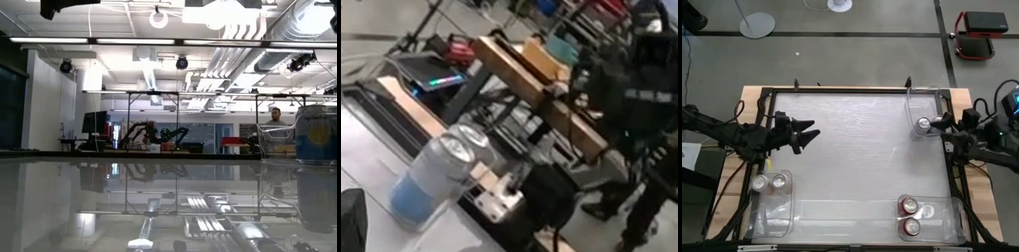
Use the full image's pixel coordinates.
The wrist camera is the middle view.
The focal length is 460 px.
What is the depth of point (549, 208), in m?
0.70
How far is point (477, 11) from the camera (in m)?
4.85
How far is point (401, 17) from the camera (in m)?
4.08
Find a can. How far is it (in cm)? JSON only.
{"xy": [435, 176], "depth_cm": 58.8}
